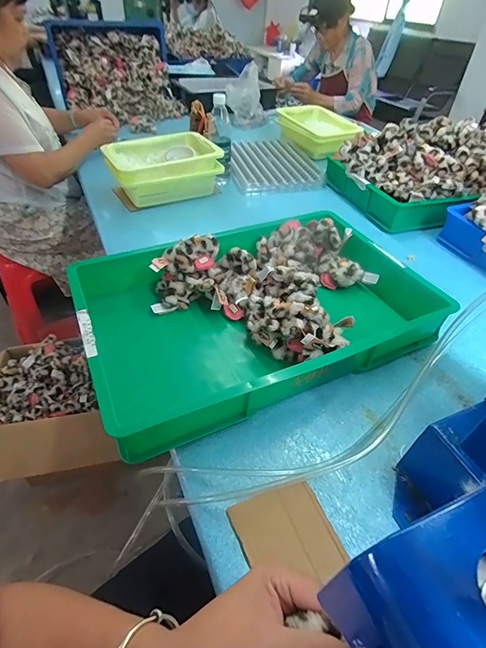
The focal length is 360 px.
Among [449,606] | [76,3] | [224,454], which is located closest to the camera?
[449,606]

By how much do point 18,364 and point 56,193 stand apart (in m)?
0.55

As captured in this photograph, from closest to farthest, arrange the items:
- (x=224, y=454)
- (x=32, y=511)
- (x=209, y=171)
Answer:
(x=224, y=454)
(x=209, y=171)
(x=32, y=511)

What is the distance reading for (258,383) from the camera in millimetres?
446

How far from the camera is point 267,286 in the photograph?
0.65 meters

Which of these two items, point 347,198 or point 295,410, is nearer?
point 295,410

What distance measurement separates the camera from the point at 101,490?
1.16 metres

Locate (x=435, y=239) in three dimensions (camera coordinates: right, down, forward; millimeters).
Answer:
(492, -216, 915)

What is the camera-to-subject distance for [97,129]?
1188 mm

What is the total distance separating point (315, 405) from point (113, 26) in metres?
1.78

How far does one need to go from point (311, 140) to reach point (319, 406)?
106.9 centimetres

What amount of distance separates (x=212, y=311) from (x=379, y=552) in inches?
20.97

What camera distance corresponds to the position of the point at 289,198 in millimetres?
1055

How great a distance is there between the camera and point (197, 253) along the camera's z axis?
0.65 m

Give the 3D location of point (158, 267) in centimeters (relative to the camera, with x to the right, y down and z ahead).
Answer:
(-14.8, -9.9, 62.3)

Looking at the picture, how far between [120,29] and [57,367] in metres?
1.42

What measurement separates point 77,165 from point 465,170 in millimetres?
1098

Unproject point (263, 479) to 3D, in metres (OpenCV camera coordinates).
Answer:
(0.026, 0.193, 0.443)

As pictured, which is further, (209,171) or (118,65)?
(118,65)

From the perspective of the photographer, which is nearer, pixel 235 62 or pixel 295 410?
pixel 295 410

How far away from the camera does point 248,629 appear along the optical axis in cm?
21.4

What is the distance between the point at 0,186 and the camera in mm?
1104

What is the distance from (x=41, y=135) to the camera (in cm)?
106.1
